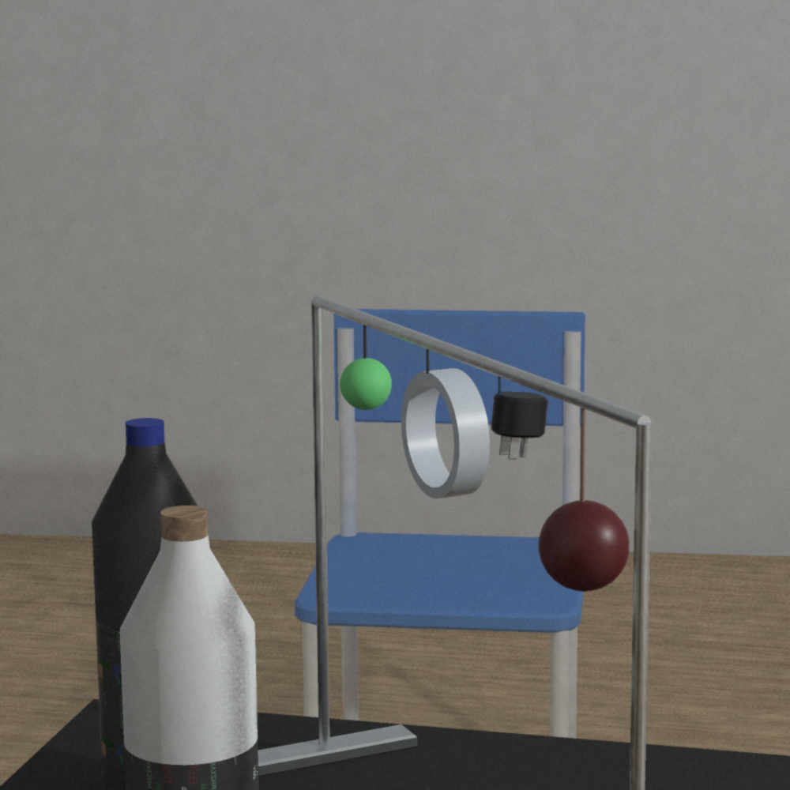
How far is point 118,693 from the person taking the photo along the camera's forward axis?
1534 millimetres

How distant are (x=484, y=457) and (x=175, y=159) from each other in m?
3.520

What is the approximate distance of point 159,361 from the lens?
16.120 feet

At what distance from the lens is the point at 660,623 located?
4.325 m

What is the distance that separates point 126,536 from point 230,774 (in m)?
0.285

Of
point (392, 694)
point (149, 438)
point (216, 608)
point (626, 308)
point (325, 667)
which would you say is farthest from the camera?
point (626, 308)

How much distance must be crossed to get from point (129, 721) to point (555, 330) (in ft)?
6.749

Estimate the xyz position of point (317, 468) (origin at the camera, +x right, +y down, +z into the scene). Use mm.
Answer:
(-63, 60, 1611)

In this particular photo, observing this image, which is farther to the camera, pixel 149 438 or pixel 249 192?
pixel 249 192

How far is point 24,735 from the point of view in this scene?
372.0cm

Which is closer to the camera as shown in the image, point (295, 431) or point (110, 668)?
point (110, 668)

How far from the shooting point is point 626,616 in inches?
172.23

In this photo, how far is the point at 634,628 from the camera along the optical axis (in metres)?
1.171

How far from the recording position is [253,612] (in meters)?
4.423

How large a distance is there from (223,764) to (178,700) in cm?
5.4

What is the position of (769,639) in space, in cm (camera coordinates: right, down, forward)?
(80.3, 52.4, 421.7)

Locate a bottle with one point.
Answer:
(189, 670)

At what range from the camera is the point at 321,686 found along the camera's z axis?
1651 mm
